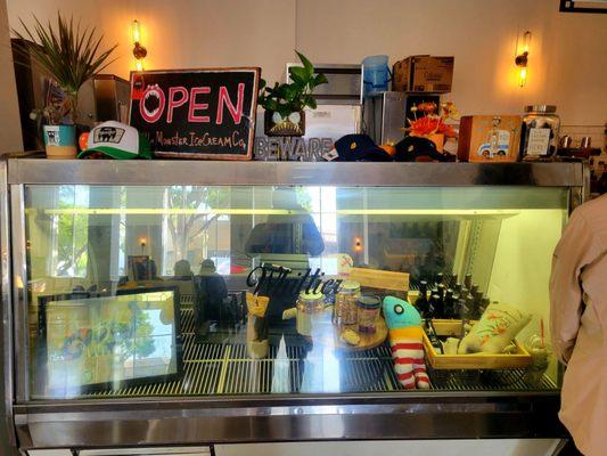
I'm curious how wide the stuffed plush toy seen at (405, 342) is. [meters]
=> about 0.113 m
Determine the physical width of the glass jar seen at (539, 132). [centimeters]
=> about 12.1 cm
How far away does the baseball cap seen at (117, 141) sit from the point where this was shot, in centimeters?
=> about 159.1 cm
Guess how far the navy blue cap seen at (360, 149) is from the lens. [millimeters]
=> about 1671 mm
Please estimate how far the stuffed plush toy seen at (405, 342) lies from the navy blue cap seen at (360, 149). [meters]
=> about 0.740 m
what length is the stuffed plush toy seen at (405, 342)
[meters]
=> about 0.337 m
